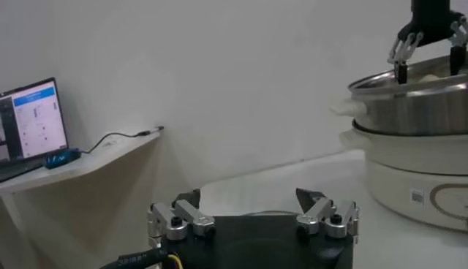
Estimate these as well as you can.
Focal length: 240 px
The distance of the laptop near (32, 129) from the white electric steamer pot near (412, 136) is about 104 cm.
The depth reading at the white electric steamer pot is 33 cm.
